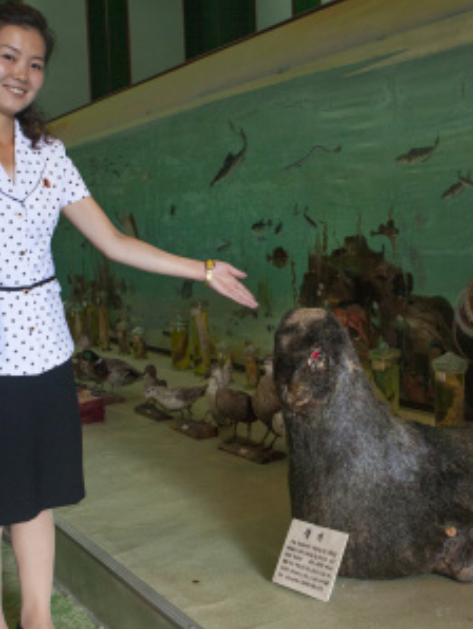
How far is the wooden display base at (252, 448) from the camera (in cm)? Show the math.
Edges: (222, 440), (282, 460)
Real size ≈ 28.2 cm
Size in the image = √((282 − 222)² + (460 − 440)²) = 63 px
Focal length ≈ 780 px
Distance = focal length × real size ÷ size in the image = 780 × 28.2 ÷ 63 = 349.1 cm
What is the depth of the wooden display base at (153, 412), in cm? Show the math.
Edges: (136, 405), (172, 419)
Real size ≈ 21.8 cm
Size in the image = √((172 − 136)² + (419 − 405)²) = 39 px
Distance = focal length × real size ÷ size in the image = 780 × 21.8 ÷ 39 = 436.0 cm
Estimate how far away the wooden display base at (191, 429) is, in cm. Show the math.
Edges: (169, 427), (218, 432)
Real size ≈ 24.6 cm
Size in the image = √((218 − 169)² + (432 − 427)²) = 49 px
Distance = focal length × real size ÷ size in the image = 780 × 24.6 ÷ 49 = 391.6 cm
